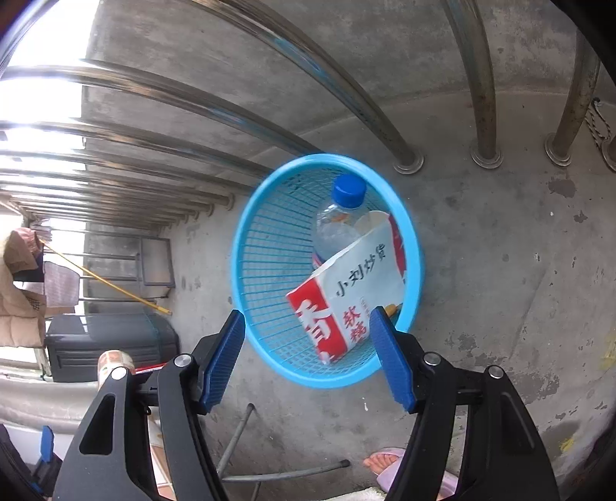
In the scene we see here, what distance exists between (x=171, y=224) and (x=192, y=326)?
0.641 metres

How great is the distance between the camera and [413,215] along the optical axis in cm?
36.8

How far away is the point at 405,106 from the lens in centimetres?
36.8

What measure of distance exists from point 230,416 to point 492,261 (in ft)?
3.198

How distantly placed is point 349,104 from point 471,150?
23.2 centimetres

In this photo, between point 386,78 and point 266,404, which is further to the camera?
point 266,404

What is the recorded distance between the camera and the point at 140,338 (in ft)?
3.075

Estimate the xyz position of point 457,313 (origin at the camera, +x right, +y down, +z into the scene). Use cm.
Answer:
(24.0, 9.2, 30.9)

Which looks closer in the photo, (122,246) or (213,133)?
(213,133)

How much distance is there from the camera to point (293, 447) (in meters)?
0.523

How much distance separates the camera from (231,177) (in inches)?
25.46

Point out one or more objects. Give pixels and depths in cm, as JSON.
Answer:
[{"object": "dark grey plastic crate", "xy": [112, 339], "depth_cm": 80.8}]

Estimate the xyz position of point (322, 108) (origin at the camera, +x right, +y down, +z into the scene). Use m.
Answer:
(0.036, -0.307, 0.429)

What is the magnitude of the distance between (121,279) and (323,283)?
66.15 inches

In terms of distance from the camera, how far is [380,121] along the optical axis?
26.0 centimetres

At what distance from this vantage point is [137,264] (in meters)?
1.387

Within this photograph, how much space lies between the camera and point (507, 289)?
256mm

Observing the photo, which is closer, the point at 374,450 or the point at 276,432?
the point at 374,450
